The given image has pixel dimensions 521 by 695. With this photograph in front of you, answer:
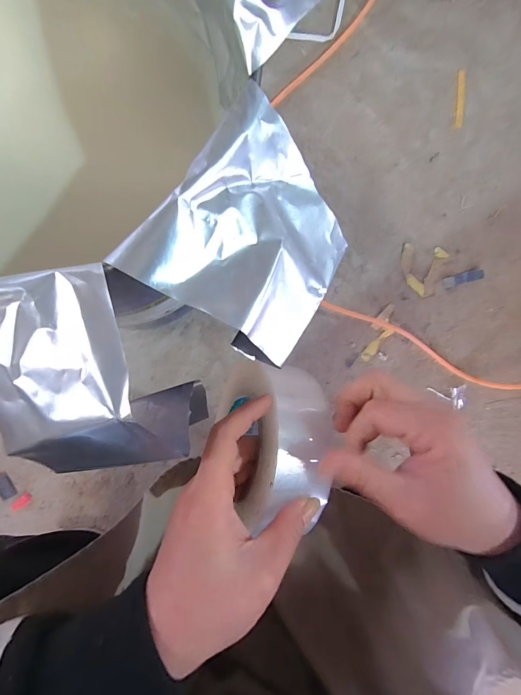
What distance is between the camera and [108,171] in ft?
0.962

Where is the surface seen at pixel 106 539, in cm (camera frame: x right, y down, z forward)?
(-11.0, 13.6, 22.4)

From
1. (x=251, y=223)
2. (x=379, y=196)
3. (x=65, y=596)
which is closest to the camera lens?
(x=251, y=223)

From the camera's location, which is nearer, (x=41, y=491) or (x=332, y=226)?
(x=332, y=226)

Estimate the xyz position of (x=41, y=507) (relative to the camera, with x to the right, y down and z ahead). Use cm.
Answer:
(-34.5, 25.1, 49.6)

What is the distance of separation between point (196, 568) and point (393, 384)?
1.758 feet

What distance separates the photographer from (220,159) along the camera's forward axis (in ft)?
0.538

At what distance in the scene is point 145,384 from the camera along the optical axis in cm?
51.7

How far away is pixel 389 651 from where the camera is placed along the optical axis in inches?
8.84

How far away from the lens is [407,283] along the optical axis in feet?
1.958

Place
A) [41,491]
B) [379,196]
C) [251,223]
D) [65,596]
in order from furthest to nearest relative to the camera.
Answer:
[379,196], [41,491], [65,596], [251,223]

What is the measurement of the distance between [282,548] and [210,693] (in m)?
0.191

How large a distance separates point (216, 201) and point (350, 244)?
455 millimetres

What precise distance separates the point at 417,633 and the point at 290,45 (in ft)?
2.600

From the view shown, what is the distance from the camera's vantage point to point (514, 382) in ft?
2.085

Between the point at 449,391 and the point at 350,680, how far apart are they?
506 millimetres

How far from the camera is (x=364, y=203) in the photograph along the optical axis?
57.5 centimetres

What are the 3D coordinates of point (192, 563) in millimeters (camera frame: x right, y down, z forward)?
(-34, 107, 156)

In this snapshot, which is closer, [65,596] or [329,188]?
[65,596]

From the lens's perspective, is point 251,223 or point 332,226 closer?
point 251,223

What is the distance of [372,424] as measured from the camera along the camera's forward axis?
0.596 ft

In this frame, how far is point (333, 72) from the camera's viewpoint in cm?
57.3

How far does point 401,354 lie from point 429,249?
0.207 metres
